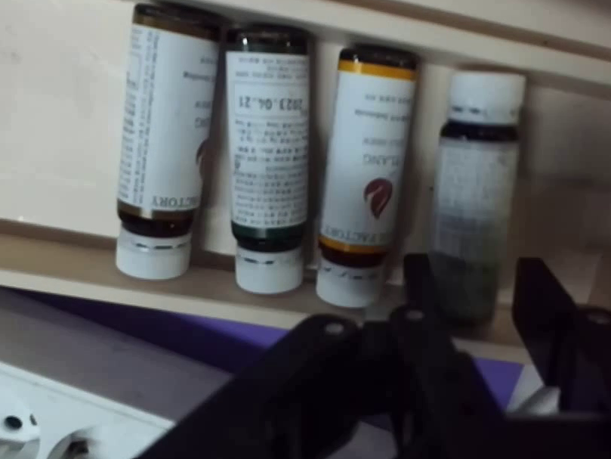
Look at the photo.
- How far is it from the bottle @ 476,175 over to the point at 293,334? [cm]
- Roughly 7.4 centimeters in a straight line.
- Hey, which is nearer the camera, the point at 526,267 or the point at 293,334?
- The closer one is the point at 293,334.
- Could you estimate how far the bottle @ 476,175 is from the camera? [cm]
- Maybe 15.6 centimeters.
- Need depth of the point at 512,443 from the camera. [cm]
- I'd estimate 7.5 centimeters.
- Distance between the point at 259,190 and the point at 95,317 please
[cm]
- ~8.2 centimeters
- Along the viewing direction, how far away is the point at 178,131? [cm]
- It's about 16.4 centimeters away.
